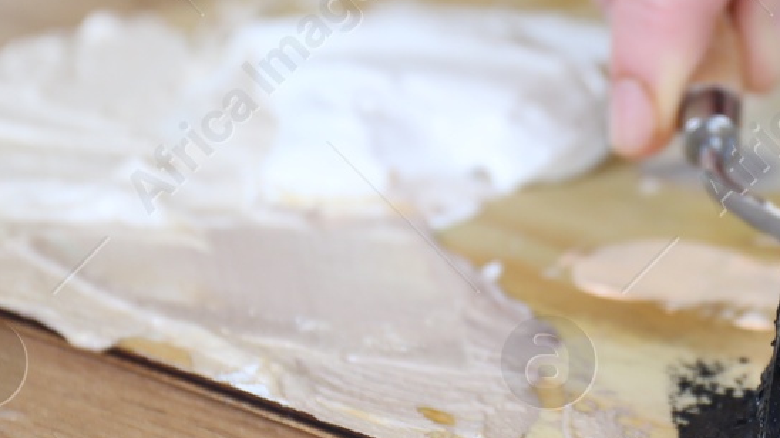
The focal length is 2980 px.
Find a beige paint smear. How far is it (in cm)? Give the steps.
Position in the image: (682, 276)
Edges: (564, 263), (777, 290)
Span in the image = sqrt((777 - 564)^2 + (290 - 263)^2) = 215 px
Physical span: about 3.7 cm
Depth = focal length * physical span / span in the image = 2980 * 3.7 / 215 = 51.3 cm
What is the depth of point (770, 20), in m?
0.540
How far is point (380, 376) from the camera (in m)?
0.471
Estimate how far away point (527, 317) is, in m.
0.492
